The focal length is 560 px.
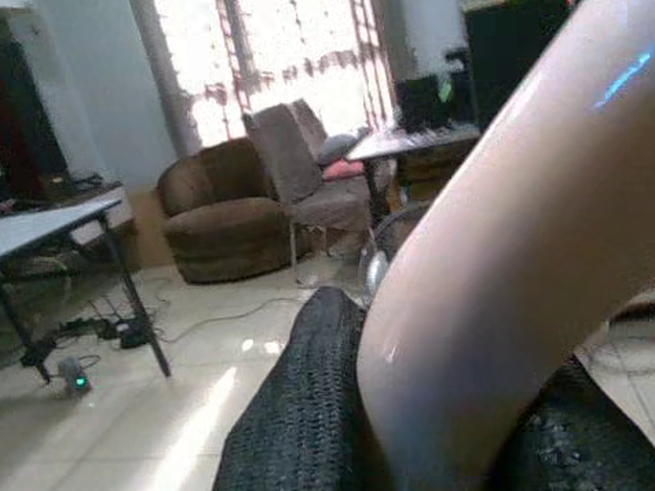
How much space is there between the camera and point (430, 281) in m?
0.062

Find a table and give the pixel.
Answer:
[19, 244]

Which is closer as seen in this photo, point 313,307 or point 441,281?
point 441,281

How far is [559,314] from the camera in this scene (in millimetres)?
60

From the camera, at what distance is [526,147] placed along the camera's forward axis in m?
0.059

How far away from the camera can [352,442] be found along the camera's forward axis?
0.196ft

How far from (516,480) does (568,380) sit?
0.045 feet

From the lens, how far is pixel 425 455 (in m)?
0.065

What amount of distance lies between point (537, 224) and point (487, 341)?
0.014m

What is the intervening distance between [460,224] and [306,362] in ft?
0.084

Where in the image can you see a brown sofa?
(233, 216)

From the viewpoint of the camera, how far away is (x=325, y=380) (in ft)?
0.216

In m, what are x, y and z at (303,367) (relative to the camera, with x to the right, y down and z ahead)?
(-0.003, 0.015, 0.068)

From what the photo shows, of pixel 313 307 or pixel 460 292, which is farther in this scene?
pixel 313 307

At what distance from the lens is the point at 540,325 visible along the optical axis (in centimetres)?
6.0

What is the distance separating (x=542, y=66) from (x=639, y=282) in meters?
0.027

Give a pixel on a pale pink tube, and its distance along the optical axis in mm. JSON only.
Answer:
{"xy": [542, 209], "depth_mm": 57}

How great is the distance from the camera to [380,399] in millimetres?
64

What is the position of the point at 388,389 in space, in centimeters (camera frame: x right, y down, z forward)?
(0.7, 1.7, 6.4)
